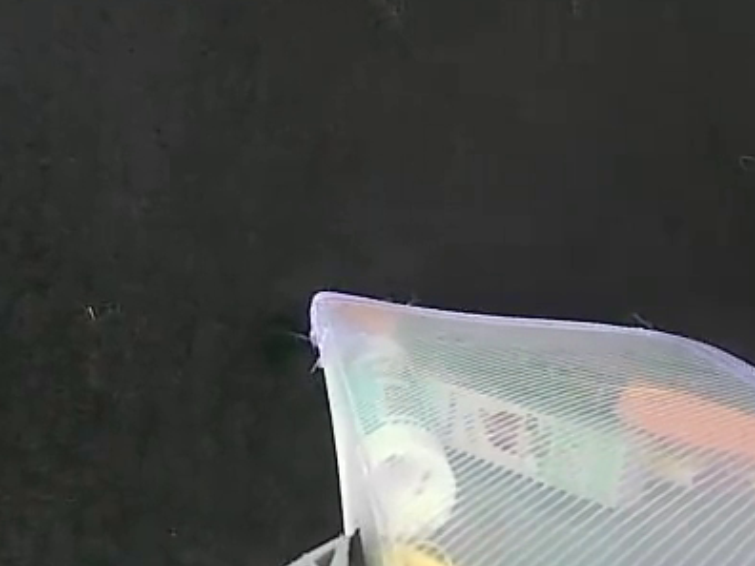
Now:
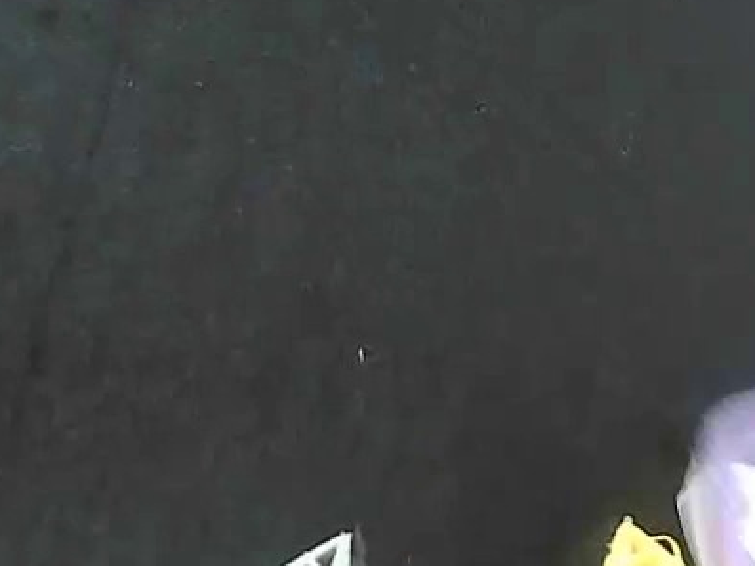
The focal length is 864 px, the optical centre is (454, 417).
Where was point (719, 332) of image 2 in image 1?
[513, 218]
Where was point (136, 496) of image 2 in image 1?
out of view
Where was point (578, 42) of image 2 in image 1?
out of view
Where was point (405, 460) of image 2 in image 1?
[146, 419]
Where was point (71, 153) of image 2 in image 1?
out of view
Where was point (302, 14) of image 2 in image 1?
out of view
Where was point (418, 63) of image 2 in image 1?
out of view
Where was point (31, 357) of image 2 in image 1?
out of view
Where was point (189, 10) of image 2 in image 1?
out of view
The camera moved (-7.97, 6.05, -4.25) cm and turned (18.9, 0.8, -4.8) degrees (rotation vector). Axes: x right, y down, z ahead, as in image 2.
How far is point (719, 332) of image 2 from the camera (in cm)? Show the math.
Same point in image 1: (513, 218)
Lens distortion: small
With the camera's turn undone = (513, 218) rotated by (-18.9, -0.8, 4.8) degrees = (504, 511)
Disparity in x = 504 - 719 = -215 px
Pixels from centre = 504 - 454 = 50 px
Depth = (focal length * move right - pixels from centre * move ahead) / disparity = (864 * (-7.97) - 50 * (-4.25)) / (-215) = (-6886.08 - (-212.5)) / (-215) = -6673.58 / (-215) = 31.0 cm
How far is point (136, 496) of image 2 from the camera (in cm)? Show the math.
Same point in image 1: out of view, so can't triangulate
Estimated depth ~ 26.2 cm
